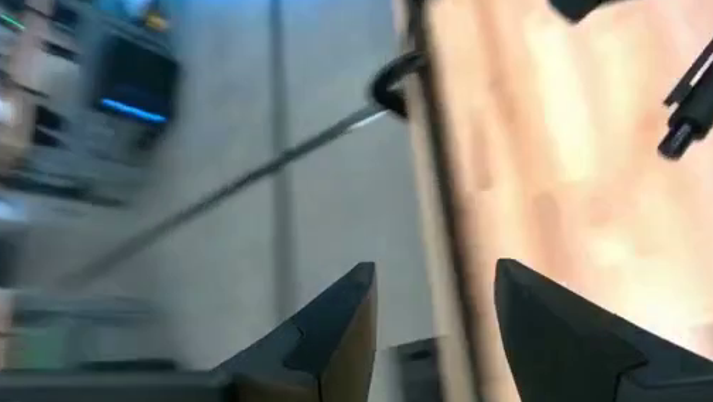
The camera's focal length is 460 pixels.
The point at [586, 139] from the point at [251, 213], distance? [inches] 81 inches
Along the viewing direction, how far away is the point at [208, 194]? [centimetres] 270 centimetres
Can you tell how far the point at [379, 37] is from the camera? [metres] 1.95 metres
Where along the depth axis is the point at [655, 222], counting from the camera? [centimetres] 38 centimetres
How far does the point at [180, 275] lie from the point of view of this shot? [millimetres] 2736 millimetres
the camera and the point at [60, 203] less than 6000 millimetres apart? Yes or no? yes
